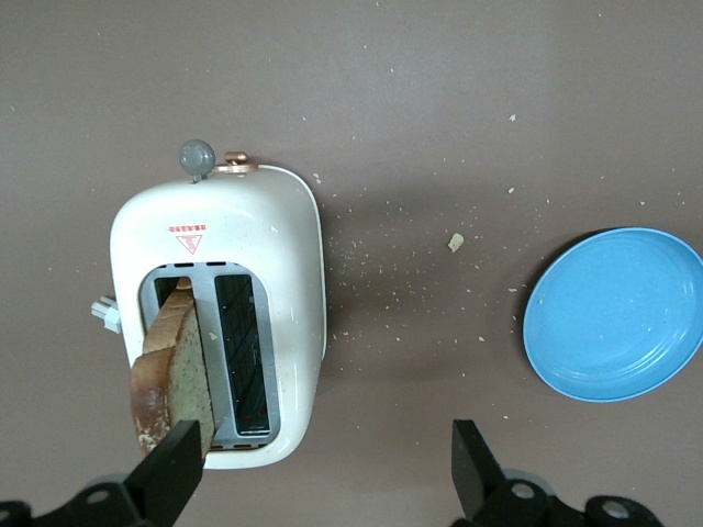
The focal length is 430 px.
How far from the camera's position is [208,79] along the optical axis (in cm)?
39.7

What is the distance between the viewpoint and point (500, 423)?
50.6 cm

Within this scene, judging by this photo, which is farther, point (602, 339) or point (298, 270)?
point (602, 339)

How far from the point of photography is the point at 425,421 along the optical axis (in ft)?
1.657

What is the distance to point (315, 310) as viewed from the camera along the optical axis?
367mm

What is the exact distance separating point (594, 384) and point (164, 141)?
52.8 cm

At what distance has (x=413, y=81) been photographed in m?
0.398

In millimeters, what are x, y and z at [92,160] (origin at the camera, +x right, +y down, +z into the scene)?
(-260, -107, 418)

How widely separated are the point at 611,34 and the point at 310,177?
1.008 ft

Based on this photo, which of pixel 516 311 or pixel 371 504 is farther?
pixel 371 504

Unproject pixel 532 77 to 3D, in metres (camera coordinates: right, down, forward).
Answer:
(0.166, -0.179, 0.396)

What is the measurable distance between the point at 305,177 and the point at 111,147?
0.193m

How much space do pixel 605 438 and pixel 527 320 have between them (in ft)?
0.674

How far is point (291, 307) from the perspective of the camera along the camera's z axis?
0.964 ft

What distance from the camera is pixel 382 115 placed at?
407 mm

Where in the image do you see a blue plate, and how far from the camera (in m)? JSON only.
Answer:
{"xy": [614, 318], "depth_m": 0.462}

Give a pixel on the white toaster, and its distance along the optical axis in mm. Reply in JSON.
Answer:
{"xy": [286, 251], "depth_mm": 286}

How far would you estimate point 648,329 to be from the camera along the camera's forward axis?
465mm

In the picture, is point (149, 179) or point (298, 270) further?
point (149, 179)
